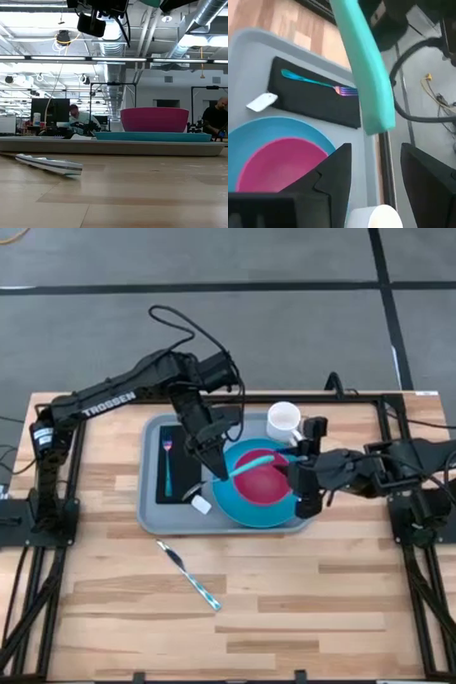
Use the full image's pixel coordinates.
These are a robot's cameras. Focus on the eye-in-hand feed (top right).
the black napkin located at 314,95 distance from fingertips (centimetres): 38.1
